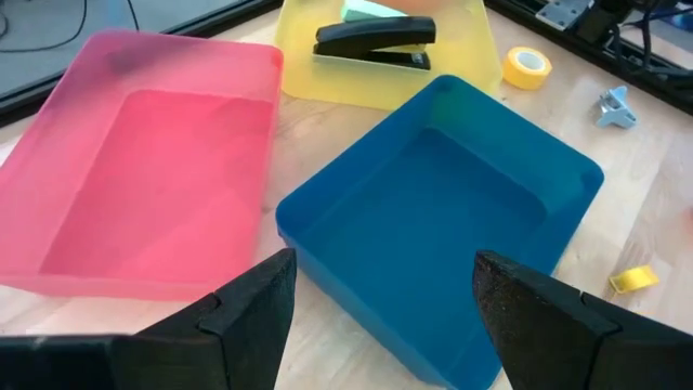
| 3D dist pixel (339, 115) to pixel (92, 202) | 26.2 centimeters. |
| far object pixel (337, 26) vs pixel (460, 359) | Pixel (337, 26). |
| range to pixel (324, 334) | 28.1 centimeters. |
